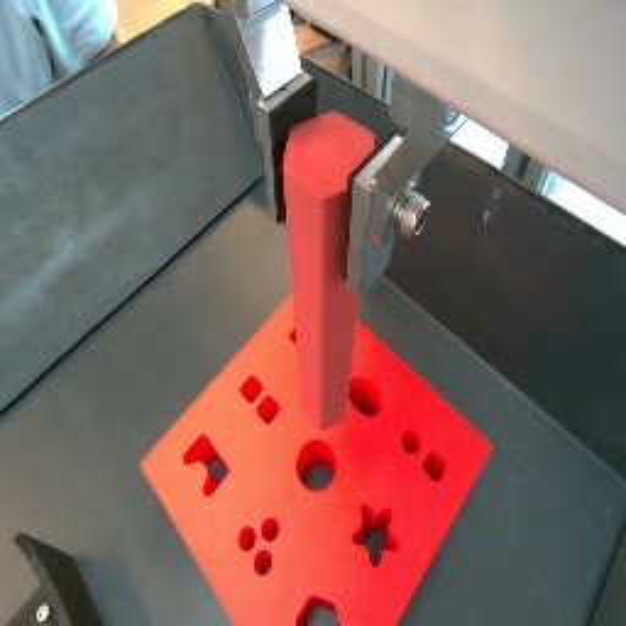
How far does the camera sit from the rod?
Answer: Approximately 0.149 metres
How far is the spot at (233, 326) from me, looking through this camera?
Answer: Approximately 0.473 metres
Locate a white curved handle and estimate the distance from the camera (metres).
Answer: This photo doesn't show any white curved handle.
